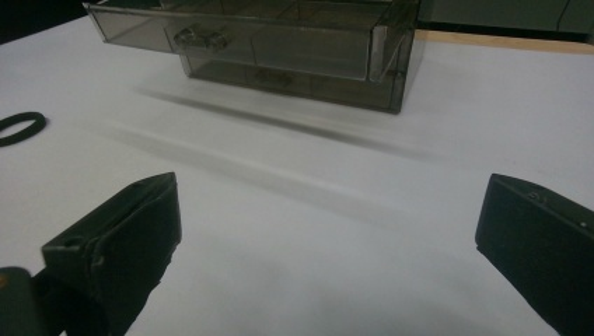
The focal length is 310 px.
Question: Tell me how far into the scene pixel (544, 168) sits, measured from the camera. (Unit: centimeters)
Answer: 20.4cm

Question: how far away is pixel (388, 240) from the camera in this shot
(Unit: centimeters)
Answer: 17.2cm

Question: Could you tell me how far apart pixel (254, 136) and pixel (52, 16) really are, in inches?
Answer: 26.9in

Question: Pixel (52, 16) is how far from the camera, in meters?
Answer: 0.638m

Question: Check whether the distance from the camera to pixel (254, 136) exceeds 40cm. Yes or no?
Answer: no

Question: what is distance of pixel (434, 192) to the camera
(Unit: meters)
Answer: 0.195m

